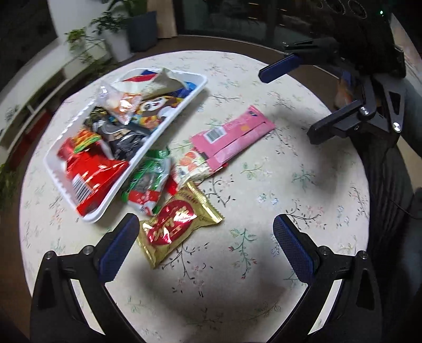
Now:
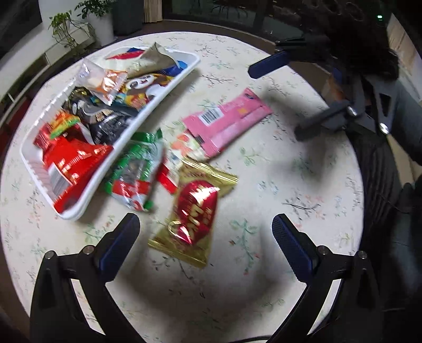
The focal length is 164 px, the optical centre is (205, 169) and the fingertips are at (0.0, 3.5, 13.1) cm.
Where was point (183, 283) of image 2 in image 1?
[185, 283]
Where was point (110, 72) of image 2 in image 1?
[126, 95]
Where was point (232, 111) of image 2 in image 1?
[234, 129]
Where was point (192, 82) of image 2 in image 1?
[201, 102]
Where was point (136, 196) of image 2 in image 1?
[147, 203]
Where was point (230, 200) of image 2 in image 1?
[231, 210]
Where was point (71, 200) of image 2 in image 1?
[92, 206]
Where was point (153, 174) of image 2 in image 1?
[162, 185]
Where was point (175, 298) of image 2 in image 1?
[176, 295]
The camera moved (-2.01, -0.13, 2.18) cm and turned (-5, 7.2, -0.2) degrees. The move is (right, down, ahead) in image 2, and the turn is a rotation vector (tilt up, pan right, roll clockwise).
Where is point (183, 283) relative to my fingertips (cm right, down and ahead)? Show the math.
In image 1: (185, 283)
Lens distortion: too large to triangulate
Depth by eye ≈ 13.1 cm
Right of the camera ≈ -2.1 cm
Down from the camera ≈ 11.2 cm
Offset = (right, down, depth) - fingertips = (-2.1, 11.2, 13.1) - (0.0, 3.5, 13.1) = (-2.1, 7.7, 0.0) cm
Is that point where the fingertips would close? no
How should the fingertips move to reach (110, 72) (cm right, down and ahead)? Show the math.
In image 1: (126, 95)
Lens distortion: too large to triangulate
Depth by eye ≈ 17.6 cm
Right of the camera ≈ -13.9 cm
Down from the camera ≈ -14.0 cm
Offset = (right, down, depth) - fingertips = (-13.9, -14.0, 17.6) - (0.0, 3.5, 13.1) = (-13.9, -17.5, 4.5) cm
Is that point where the fingertips would close? no
